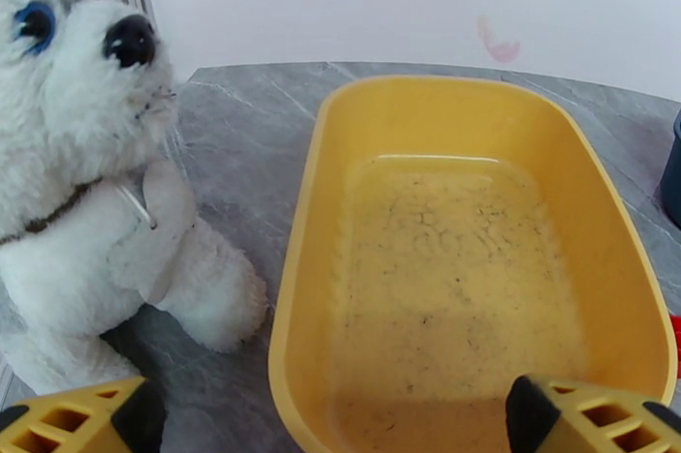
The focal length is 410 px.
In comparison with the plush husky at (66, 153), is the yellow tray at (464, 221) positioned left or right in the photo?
right
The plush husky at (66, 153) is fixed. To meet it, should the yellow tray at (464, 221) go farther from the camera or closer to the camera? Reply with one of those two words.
closer
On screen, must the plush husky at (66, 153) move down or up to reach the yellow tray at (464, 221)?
down
